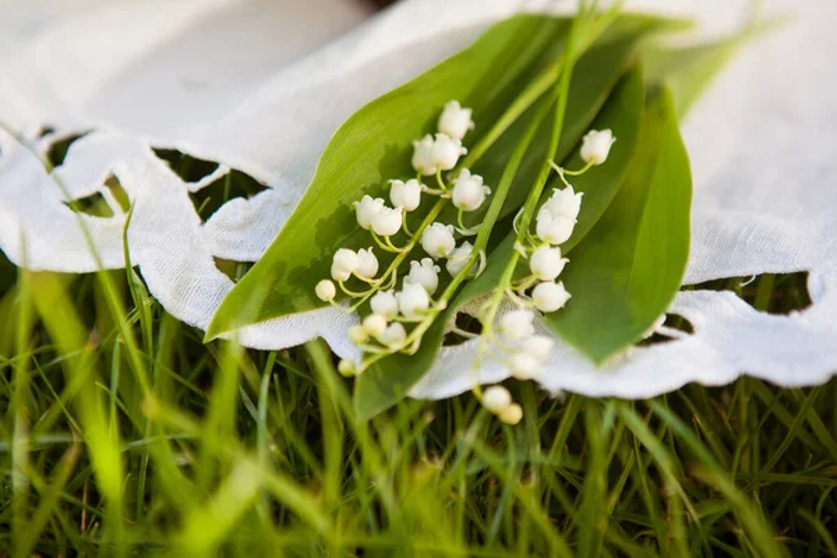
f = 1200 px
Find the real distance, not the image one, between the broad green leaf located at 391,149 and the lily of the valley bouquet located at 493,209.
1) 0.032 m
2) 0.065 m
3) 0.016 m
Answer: 1) 0.032 m
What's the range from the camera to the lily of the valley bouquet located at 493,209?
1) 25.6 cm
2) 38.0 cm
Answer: 1) 25.6 cm
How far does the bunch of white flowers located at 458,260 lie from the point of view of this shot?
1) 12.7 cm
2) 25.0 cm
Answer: 2) 25.0 cm
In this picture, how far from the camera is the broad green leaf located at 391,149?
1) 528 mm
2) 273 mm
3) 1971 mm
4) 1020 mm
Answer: 2) 273 mm
